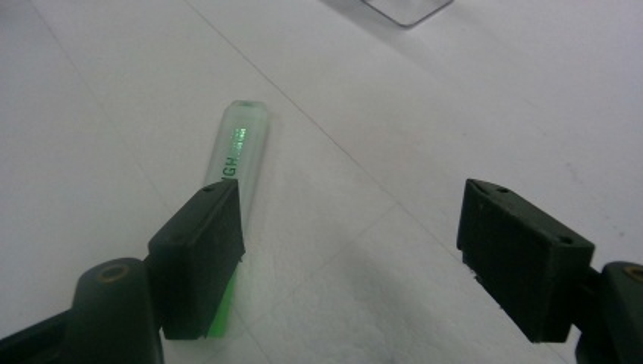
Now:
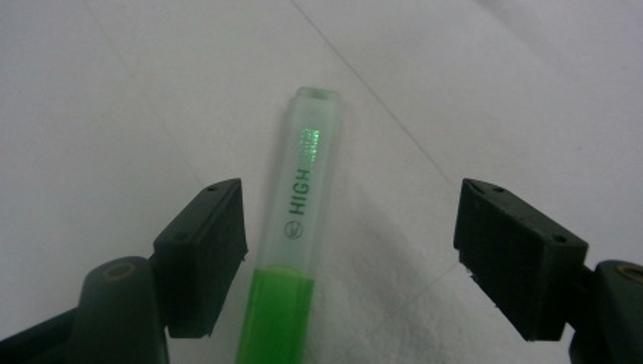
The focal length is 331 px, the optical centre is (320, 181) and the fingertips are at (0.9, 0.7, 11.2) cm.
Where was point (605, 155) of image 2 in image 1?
[486, 138]
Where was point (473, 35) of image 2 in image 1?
[376, 61]
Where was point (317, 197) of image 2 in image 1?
[244, 180]
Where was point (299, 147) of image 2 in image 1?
[229, 141]
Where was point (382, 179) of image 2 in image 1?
[304, 168]
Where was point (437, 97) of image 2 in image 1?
[348, 105]
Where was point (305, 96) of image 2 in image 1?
[236, 105]
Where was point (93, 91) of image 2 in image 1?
[67, 119]
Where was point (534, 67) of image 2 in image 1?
[424, 79]
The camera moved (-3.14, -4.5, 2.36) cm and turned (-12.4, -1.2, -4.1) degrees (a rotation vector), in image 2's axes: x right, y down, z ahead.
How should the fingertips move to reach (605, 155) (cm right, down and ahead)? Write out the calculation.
Same point in image 1: (486, 138)
Lens distortion: small
With the camera's turn undone = (486, 138) rotated by (12.4, 1.2, 4.1) degrees = (509, 74)
Shift in x = 509 - 605 = -96 px
Pixels from centre = 509 - 320 = 189 px
Depth = (focal length × move right - pixels from centre × move ahead) / shift = (331 × (-3.14) - 189 × 2.36) / (-96) = (-1039.34 - 446.04) / (-96) = -1485.38 / (-96) = 15.5 cm
Right of the camera ≈ 13.5 cm
Down from the camera ≈ -1.2 cm
Offset = (right, down, depth) - fingertips = (13.5, -1.2, 15.5) - (0.9, 0.7, 11.2) = (12.6, -1.9, 4.3) cm
Is that point where the fingertips would close? no
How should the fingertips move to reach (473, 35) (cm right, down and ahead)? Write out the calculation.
Same point in image 1: (376, 61)
Lens distortion: small
With the camera's turn undone = (376, 61) rotated by (12.4, 1.2, 4.1) degrees = (402, -24)
Shift in x = 402 - 473 = -71 px
Pixels from centre = 402 - 320 = 82 px
Depth = (focal length × move right - pixels from centre × move ahead) / shift = (331 × (-3.14) - 82 × 2.36) / (-71) = (-1039.34 - 193.52) / (-71) = -1232.86 / (-71) = 17.4 cm
Right of the camera = (x - centre x) × depth / focal length = (473 - 320) × 17.4 / 331 = 8.0 cm
Down from the camera = (y - centre y) × depth / focal length = (35 - 181) × 17.4 / 331 = -7.7 cm
Offset = (right, down, depth) - fingertips = (8.0, -7.7, 17.4) - (0.9, 0.7, 11.2) = (7.1, -8.4, 6.2) cm
Is that point where the fingertips would close? no
